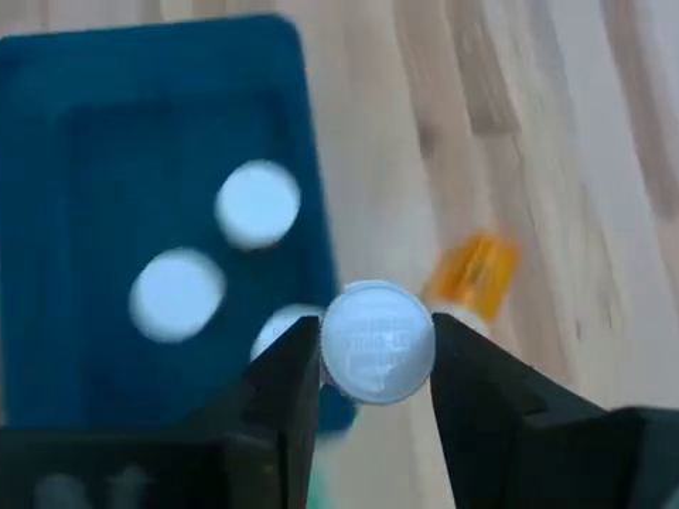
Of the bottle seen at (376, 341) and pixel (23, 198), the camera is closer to the bottle seen at (376, 341).
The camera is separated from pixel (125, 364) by 300 mm.
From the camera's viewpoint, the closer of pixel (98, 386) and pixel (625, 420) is pixel (625, 420).
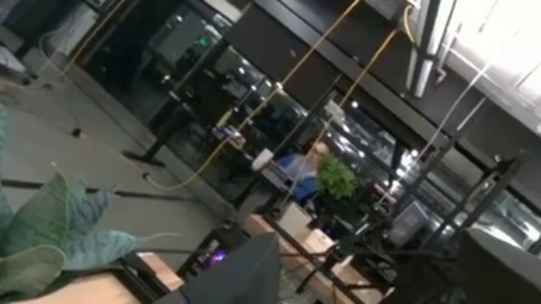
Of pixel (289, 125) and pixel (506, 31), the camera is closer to pixel (506, 31).
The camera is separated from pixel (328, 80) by 4790 mm.
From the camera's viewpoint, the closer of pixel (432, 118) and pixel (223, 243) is pixel (223, 243).
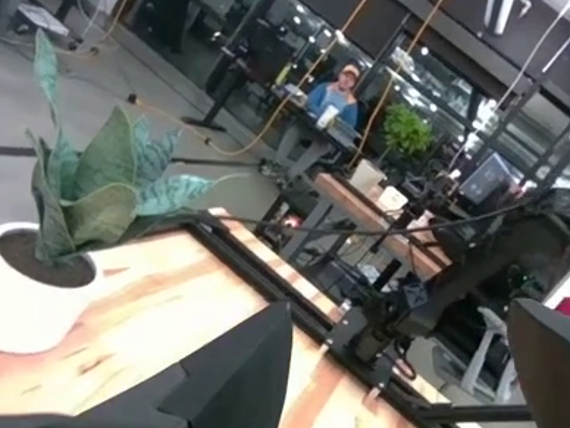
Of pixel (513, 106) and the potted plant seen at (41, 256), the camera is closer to the potted plant seen at (41, 256).
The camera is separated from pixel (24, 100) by 3057 mm.
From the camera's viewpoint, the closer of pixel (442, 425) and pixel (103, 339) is pixel (103, 339).
